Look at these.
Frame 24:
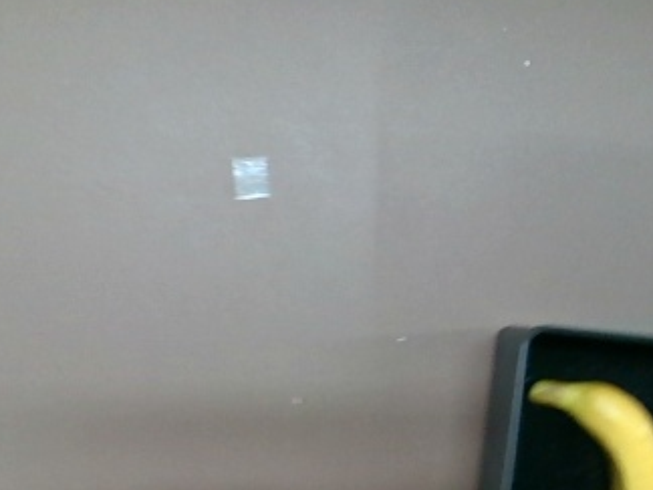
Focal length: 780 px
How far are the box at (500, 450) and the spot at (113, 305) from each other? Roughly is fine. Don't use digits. Two hundred ninety-five millimetres
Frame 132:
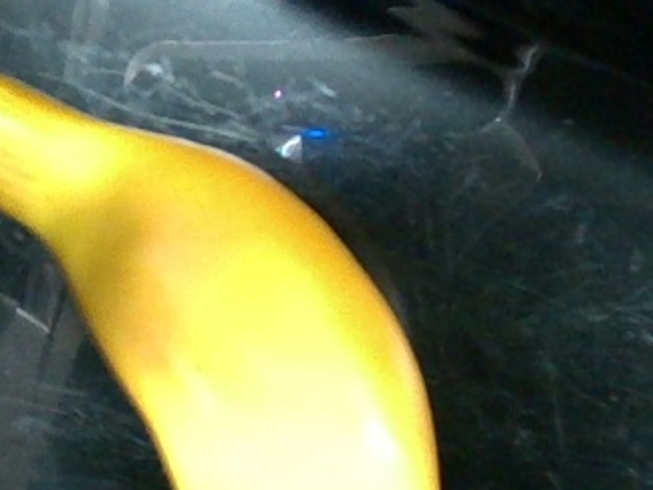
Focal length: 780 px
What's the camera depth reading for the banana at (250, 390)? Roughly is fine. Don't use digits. One hundred two millimetres
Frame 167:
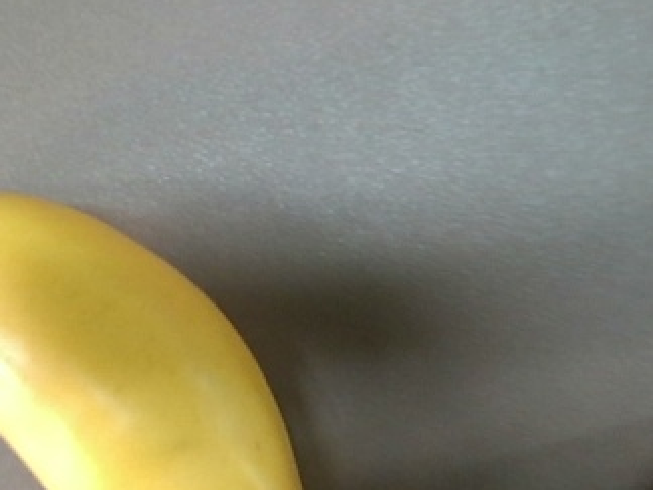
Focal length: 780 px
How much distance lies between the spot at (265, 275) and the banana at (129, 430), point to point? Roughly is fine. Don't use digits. Fifty millimetres
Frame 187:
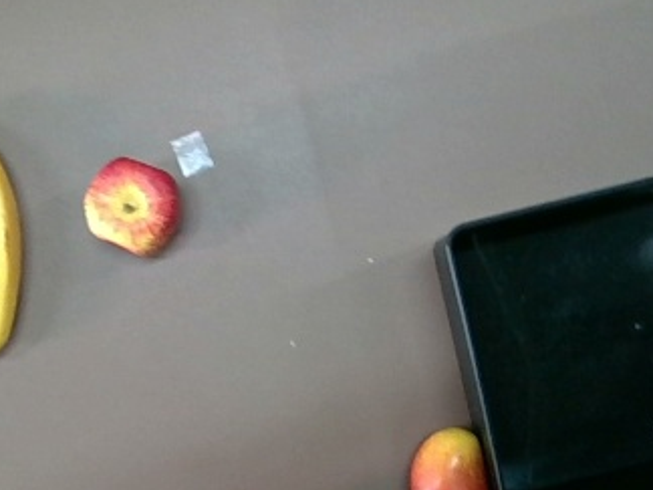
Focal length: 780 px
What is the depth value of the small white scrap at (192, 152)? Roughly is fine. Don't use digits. Six hundred seventeen millimetres
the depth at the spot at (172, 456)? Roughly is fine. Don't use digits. Six hundred sixteen millimetres
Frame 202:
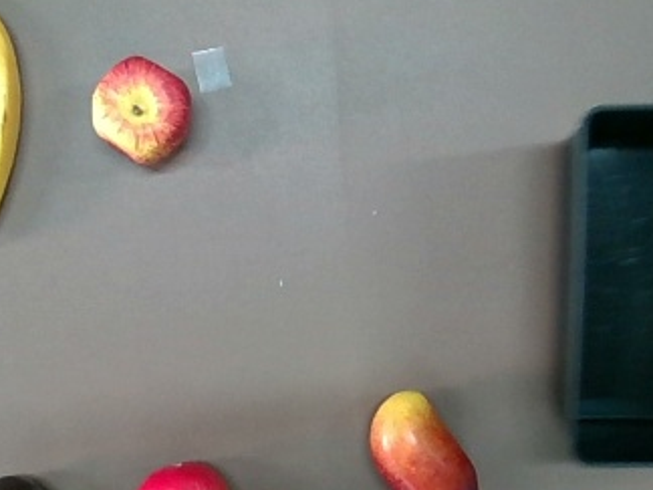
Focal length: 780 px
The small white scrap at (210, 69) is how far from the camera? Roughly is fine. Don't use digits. Five hundred ninety-eight millimetres
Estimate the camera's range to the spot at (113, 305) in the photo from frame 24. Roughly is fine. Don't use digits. Five hundred seventy millimetres
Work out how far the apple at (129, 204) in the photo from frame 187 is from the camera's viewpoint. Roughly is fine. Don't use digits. Five hundred sixty-two millimetres
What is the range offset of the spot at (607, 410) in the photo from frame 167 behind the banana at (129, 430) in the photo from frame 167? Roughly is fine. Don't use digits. Forty-two millimetres
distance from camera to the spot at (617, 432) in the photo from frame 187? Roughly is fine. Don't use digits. Six hundred thirty-six millimetres
